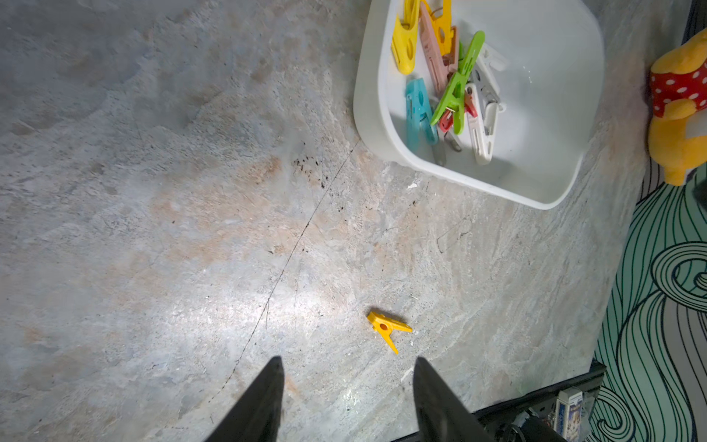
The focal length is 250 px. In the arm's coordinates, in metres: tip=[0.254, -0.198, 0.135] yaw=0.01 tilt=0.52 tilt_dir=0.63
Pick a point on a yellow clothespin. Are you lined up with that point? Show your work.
Yellow clothespin: at (384, 324)
Going straight down, the gripper lands at: (285, 263)
Error right in the picture ≈ 0.095 m
Error up in the picture ≈ -0.073 m
Picture right, in the arm's axes = (cos(yaw), sin(yaw)) = (cos(0.01), sin(0.01)) = (1.000, 0.010)
Picture up, in the arm's axes = (-sin(yaw), cos(yaw)) = (-0.010, 1.000)
Move = error right × picture right + error up × picture up = 0.095 × (1.000, 0.010) + (-0.073) × (-0.010, 1.000) = (0.096, -0.072) m
New position = tip + move = (0.254, -0.198) + (0.096, -0.072) = (0.350, -0.270) m
Distance to move = √(0.096² + (-0.072)²) = 0.120 m
Lined up (within 0.02 m)? 0.120 ≥ 0.02, so no
